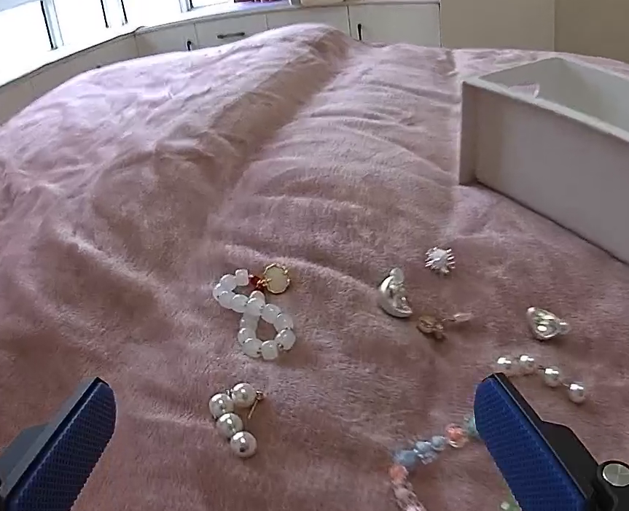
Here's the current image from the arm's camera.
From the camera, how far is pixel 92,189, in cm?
Around 36.5cm

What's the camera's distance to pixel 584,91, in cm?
Around 38.7cm

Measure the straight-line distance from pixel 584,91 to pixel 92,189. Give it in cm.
Around 49.8cm

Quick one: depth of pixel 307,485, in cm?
Around 17.4cm

